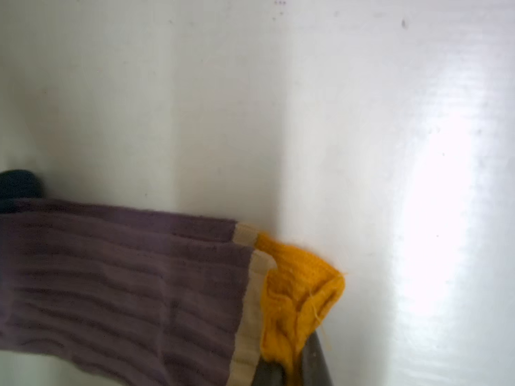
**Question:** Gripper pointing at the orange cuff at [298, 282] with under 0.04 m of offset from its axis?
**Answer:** yes

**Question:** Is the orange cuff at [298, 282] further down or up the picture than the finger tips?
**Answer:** up

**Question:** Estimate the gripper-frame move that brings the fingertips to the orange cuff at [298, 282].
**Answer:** 0.003 m right / 0.025 m up / 0.005 m forward

